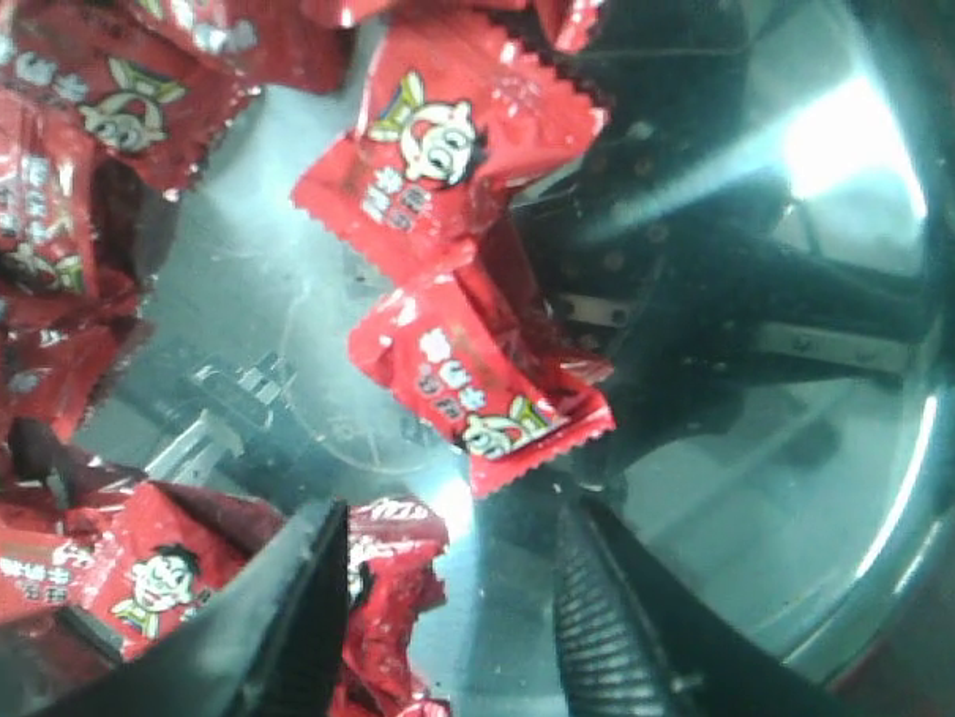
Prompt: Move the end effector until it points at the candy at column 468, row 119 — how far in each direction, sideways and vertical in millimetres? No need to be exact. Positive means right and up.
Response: 2, 64

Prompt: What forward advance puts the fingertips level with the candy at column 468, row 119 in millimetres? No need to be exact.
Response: 8

